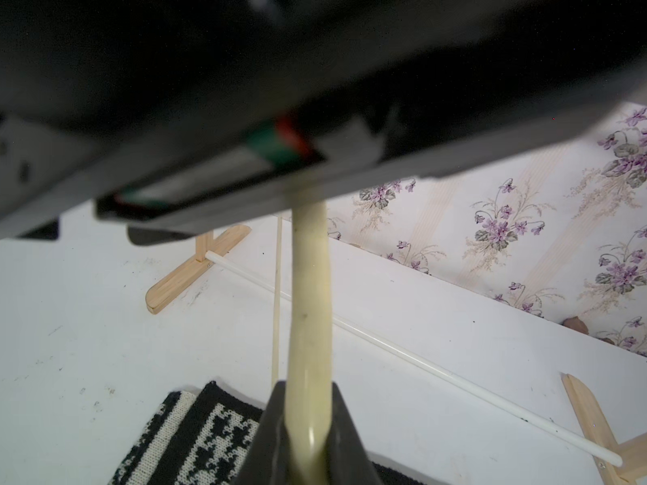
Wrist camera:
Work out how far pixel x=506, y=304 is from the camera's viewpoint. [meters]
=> 0.599 m
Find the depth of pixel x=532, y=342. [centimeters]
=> 49.9 cm
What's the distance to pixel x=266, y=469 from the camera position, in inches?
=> 2.4 in
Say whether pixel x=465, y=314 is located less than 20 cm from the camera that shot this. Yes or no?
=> No
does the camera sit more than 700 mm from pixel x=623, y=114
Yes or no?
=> No
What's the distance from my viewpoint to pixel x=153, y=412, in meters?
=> 0.262 m
